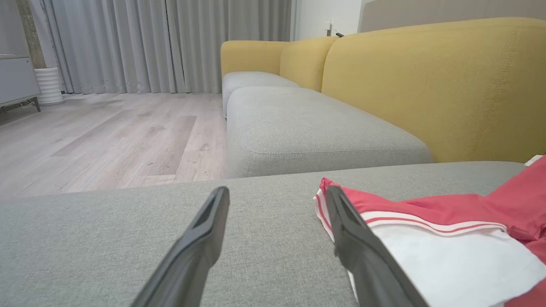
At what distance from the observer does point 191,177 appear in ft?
3.770

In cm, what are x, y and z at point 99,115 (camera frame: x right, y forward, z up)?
(-154.5, 217.3, 34.0)

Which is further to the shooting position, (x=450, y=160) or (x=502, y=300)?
(x=450, y=160)

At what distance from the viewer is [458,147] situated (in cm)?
65.3

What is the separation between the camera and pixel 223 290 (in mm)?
176

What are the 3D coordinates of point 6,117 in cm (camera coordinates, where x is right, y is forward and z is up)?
(-232.8, 205.5, 32.3)

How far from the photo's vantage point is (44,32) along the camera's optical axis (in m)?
2.861

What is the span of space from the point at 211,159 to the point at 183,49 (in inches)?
99.94

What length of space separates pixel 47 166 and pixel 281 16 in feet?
10.324

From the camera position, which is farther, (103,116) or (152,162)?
(103,116)

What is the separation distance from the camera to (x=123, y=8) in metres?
3.017

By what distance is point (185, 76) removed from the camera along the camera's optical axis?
3.414 meters

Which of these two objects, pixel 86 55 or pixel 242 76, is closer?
pixel 242 76

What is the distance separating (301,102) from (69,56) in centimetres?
351.1

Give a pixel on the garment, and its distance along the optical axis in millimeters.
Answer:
(544, 198), 251 millimeters

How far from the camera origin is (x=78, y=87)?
3197 millimetres

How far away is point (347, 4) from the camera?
6.076 feet

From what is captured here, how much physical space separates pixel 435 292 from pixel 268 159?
1.466 feet
